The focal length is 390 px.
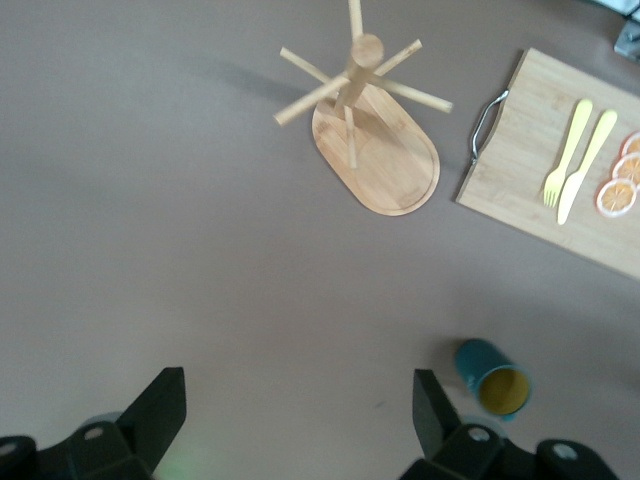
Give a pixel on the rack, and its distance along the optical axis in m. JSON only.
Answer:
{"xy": [373, 150], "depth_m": 0.577}

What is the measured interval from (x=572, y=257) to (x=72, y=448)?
0.70 metres

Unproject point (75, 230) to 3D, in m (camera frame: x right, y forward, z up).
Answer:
(-0.385, 0.597, 0.022)

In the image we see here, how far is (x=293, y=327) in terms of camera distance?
633mm

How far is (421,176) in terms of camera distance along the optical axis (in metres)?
0.58

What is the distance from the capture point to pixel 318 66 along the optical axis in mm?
563

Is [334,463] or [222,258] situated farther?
[334,463]

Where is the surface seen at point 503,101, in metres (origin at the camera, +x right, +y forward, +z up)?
(0.264, 0.563, 0.209)

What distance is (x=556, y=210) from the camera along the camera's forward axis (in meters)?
0.59

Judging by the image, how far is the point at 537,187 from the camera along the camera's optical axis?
58.4 centimetres

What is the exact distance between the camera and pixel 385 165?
582 millimetres

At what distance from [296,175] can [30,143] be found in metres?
0.40

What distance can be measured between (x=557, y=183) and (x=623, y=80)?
0.18m

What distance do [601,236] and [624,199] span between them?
0.207 feet

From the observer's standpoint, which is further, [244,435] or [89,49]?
[244,435]

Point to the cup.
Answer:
(495, 374)

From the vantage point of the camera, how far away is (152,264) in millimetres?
610

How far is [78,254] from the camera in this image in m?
0.60
